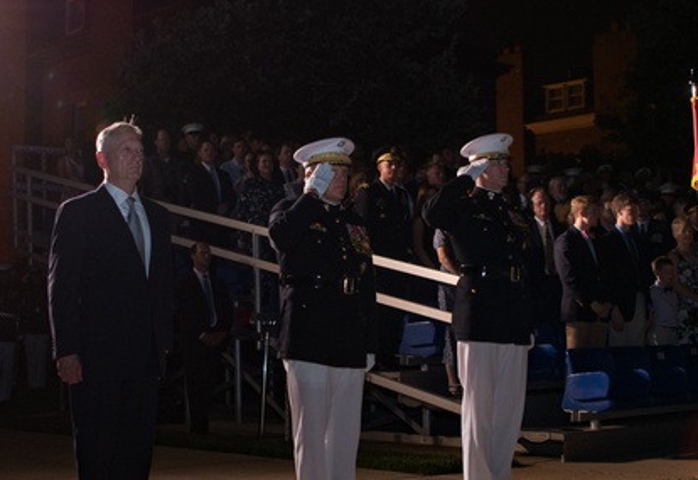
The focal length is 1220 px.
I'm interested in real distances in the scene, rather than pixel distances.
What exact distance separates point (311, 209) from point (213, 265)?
24.1 feet

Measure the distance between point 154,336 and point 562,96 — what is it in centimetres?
5910

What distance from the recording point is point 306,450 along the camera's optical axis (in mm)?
6515

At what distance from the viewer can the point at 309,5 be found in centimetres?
2590

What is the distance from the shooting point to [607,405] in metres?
10.8

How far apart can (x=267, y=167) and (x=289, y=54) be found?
10932mm

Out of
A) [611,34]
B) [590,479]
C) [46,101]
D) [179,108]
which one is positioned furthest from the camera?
[611,34]

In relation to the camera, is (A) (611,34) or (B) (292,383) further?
(A) (611,34)

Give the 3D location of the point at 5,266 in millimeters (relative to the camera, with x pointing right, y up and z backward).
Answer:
(-6263, -492, -22260)

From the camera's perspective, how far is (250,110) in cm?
2592

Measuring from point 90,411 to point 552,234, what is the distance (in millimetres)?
8727

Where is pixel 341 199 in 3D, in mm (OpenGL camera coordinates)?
(-43, 235, -7055)

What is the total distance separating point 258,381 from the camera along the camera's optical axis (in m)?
13.2

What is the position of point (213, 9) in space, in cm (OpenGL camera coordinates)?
(-295, 502, -2649)

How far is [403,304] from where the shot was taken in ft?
35.5

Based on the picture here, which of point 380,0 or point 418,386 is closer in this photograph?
point 418,386

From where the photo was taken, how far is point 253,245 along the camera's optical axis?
1320cm

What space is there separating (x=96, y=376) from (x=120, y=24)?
33094 mm

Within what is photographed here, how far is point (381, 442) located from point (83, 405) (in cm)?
594

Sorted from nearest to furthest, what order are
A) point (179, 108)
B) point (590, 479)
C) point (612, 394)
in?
point (590, 479), point (612, 394), point (179, 108)

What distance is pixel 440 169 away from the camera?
1435cm

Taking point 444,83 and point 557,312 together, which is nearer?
point 557,312

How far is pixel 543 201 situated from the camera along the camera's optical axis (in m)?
12.7
